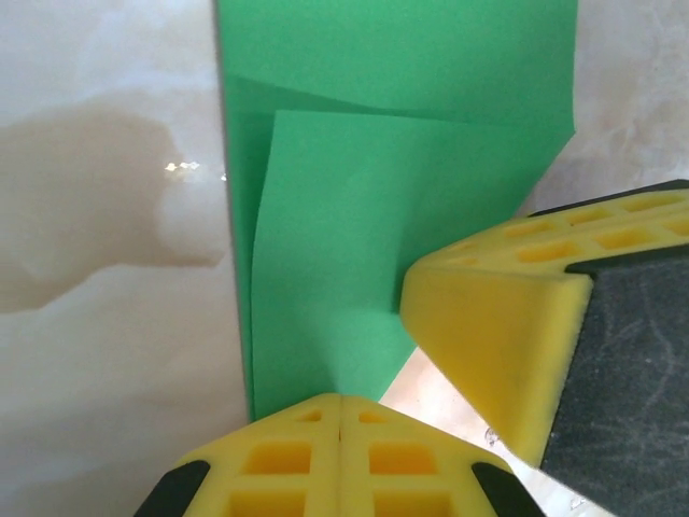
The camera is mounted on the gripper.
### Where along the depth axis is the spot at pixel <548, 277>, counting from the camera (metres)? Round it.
0.06 m.

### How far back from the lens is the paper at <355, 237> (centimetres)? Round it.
9 cm.

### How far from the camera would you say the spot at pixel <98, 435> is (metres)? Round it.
0.07 m.

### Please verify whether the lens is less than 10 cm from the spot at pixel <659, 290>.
Yep.

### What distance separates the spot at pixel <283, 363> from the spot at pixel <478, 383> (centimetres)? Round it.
4 cm.

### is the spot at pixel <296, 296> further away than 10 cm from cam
Nope.

